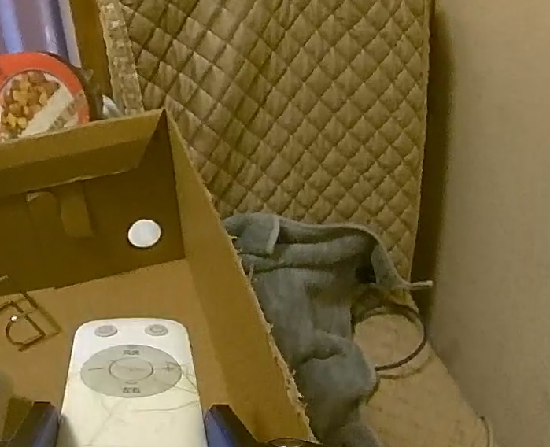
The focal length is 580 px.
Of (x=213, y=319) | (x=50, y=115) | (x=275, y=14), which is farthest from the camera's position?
(x=275, y=14)

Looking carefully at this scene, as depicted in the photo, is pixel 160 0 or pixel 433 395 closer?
pixel 160 0

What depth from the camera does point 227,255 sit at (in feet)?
0.880

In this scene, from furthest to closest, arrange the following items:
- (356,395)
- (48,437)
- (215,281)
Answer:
(356,395) → (215,281) → (48,437)

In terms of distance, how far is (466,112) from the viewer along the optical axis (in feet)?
2.629

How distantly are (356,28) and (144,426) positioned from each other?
0.650m

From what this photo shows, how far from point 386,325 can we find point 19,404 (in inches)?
23.63

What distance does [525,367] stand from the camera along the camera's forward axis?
762 mm

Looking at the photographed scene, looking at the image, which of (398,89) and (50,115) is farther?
(398,89)

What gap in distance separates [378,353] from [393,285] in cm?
9.6

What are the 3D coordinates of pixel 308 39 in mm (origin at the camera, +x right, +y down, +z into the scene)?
(48, -220, 690)

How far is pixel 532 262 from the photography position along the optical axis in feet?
2.380

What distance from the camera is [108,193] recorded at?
0.404 m

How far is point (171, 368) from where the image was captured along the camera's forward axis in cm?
15.3

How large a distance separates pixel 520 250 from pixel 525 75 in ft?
0.740

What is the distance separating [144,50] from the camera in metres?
0.627

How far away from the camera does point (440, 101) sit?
858 mm

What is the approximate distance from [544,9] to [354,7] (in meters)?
0.233

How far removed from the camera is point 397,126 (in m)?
0.771

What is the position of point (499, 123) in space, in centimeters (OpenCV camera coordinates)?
(30.2, -13.3, 73.8)

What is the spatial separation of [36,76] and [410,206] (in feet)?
1.740

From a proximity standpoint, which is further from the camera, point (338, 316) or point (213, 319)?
point (338, 316)

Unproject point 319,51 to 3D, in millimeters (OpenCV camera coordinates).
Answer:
(61, -208, 700)
